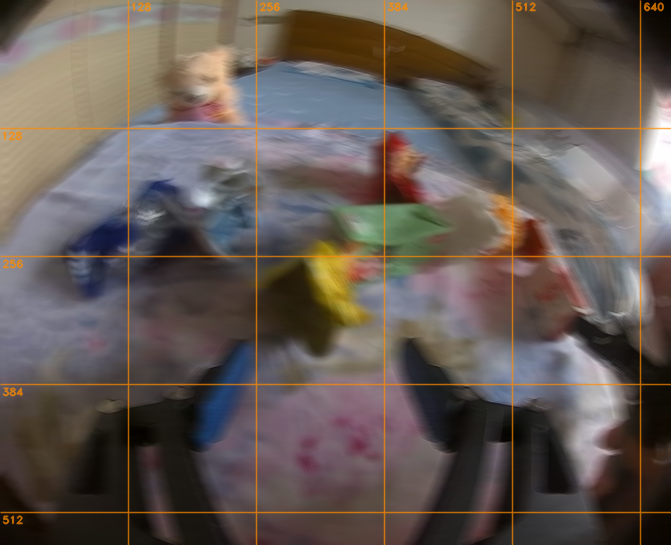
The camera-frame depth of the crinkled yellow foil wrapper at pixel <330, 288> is 0.107 meters.
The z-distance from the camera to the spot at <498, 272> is 0.235 meters.
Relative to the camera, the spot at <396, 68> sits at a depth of 1.600 meters.
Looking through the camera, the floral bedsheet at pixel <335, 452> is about 0.108 meters away.
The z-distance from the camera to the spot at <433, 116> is 1.160 meters.
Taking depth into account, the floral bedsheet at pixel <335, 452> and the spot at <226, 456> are 0.054 meters apart.
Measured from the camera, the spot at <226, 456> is 0.094 meters away.
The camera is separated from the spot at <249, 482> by 0.088 meters.
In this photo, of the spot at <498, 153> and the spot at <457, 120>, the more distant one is the spot at <457, 120>.
